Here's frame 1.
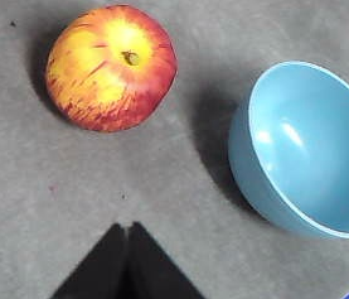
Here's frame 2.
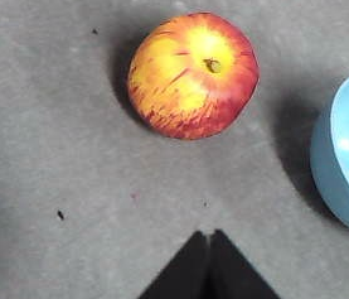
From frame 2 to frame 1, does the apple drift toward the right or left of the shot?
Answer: Left
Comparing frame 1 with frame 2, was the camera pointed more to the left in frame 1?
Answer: No
